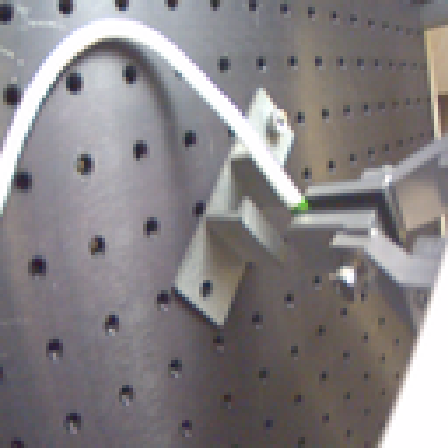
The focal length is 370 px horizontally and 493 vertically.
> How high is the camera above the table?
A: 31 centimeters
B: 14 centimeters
B
